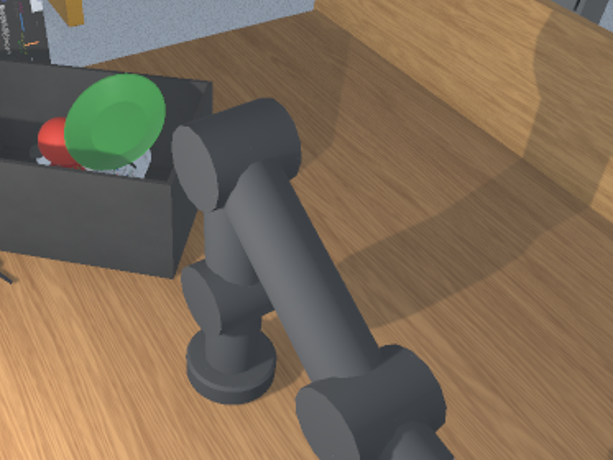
point-to-point distance the plate near (x=114, y=122)–the spot at (x=132, y=66) ... 45.3 centimetres
camera-nearest of the spot at (x=132, y=66) and the plate near (x=114, y=122) ... The plate near (x=114, y=122)
the spot at (x=214, y=268) depth from viewpoint ... 74.9 centimetres
depth to the spot at (x=74, y=193) ... 92.2 centimetres
camera-to-spot at (x=212, y=291) distance ... 74.0 centimetres
the spot at (x=104, y=207)-the spot at (x=178, y=163) closer to camera ... The spot at (x=178, y=163)
